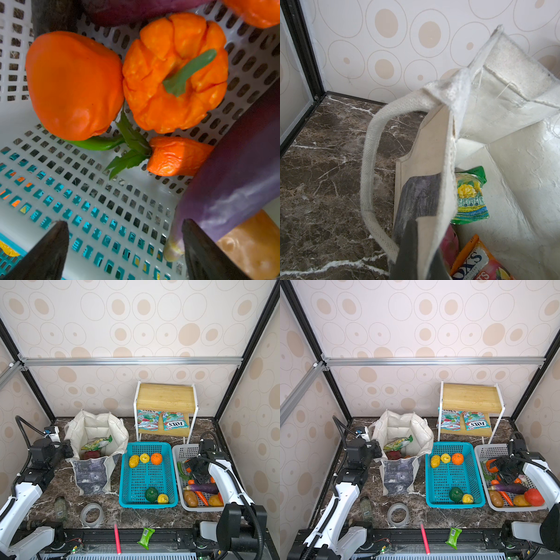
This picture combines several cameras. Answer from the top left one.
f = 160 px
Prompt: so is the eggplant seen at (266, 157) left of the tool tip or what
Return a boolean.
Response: false

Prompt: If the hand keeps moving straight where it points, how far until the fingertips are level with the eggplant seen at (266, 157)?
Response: 1.2 centimetres

